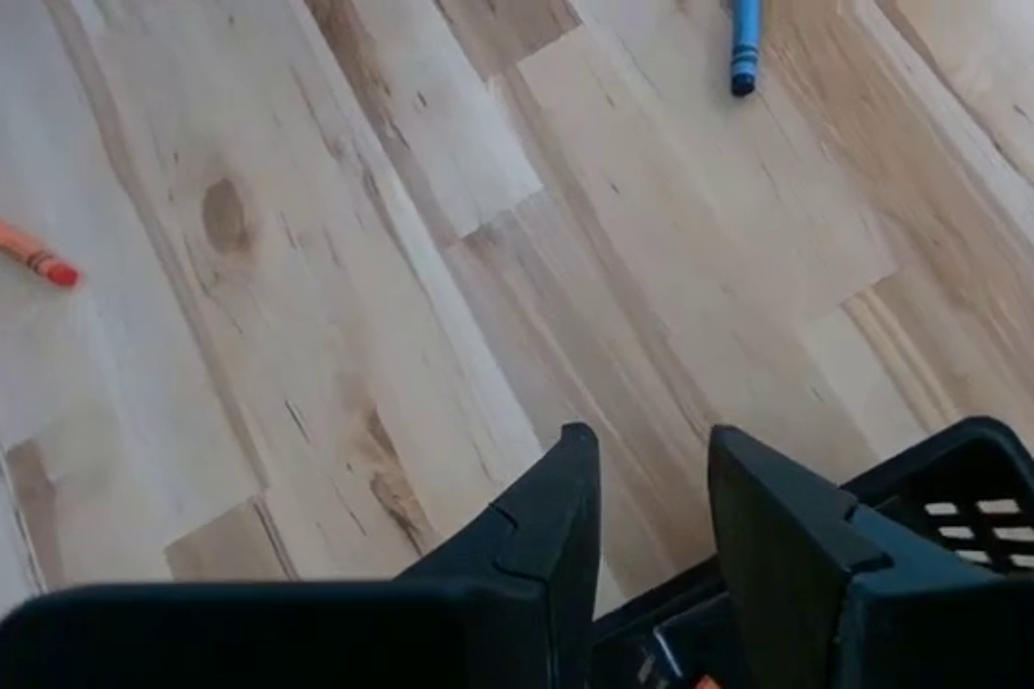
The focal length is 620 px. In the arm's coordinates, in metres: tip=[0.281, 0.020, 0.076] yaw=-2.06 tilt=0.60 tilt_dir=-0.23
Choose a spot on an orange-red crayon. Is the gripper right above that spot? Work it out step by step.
Orange-red crayon: pixel (2, 236)
Spot straight below the gripper: (686, 464)
Gap right in the picture ≈ -0.258 m
Gap up in the picture ≈ 0.087 m
Picture right, in the arm's axes = (cos(yaw), sin(yaw)) = (cos(-2.06), sin(-2.06)) = (-0.470, -0.883)
Picture up, in the arm's axes = (-sin(yaw), cos(yaw)) = (0.883, -0.470)
Move = gap right × picture right + gap up × picture up = -0.258 × (-0.470, -0.883) + 0.087 × (0.883, -0.470) = (0.198, 0.187) m
Goal = tip + move = (0.281, 0.020) + (0.198, 0.187) = (0.479, 0.207) m
Distance to move = √(0.198² + 0.187²) = 0.272 m
Lined up (within 0.02 m)? 0.272 ≥ 0.02, so no
